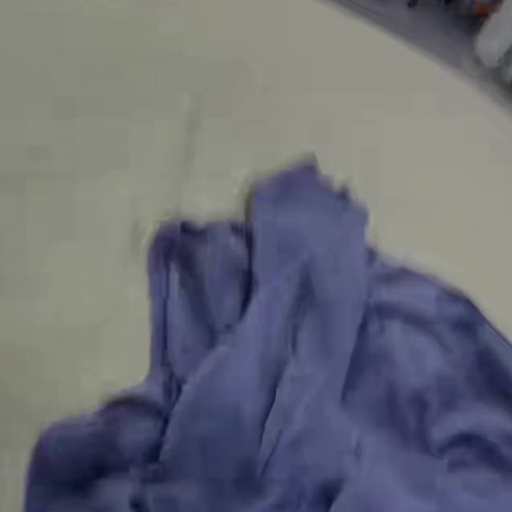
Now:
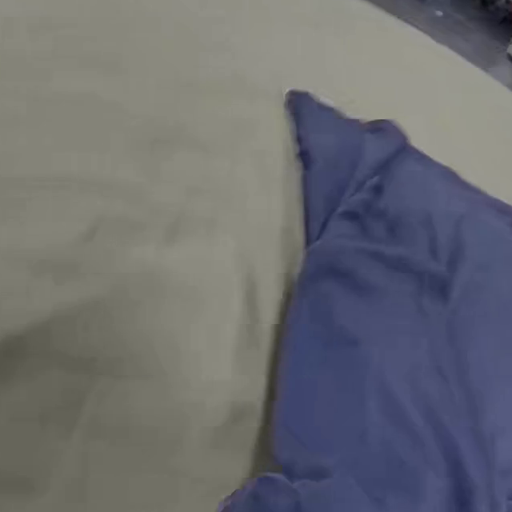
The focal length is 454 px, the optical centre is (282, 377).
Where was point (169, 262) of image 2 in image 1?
[52, 213]
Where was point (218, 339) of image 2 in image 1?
[88, 274]
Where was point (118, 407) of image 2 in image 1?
out of view
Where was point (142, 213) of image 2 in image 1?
[35, 174]
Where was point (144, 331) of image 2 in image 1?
[21, 268]
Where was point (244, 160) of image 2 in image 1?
[139, 129]
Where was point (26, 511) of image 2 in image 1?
out of view
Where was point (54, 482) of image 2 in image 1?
out of view
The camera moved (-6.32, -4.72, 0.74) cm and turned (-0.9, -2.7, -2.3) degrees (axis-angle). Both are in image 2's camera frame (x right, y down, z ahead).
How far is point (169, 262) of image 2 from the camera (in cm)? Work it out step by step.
Match in image 1: (52, 213)
Lens distortion: too large to triangulate
Depth by eye ≈ 24.6 cm
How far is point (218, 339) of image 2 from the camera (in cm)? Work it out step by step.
Match in image 1: (88, 274)
Lens distortion: too large to triangulate
Depth by eye ≈ 23.7 cm
